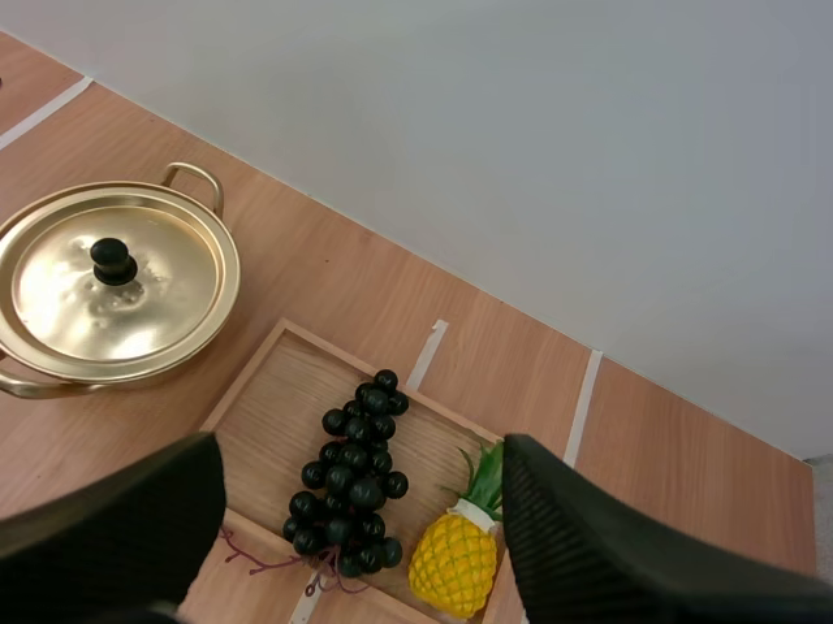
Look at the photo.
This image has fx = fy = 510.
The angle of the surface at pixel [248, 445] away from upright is 89°.
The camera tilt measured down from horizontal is 58°.
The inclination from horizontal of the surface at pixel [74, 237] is 10°.
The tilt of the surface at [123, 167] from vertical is 90°.
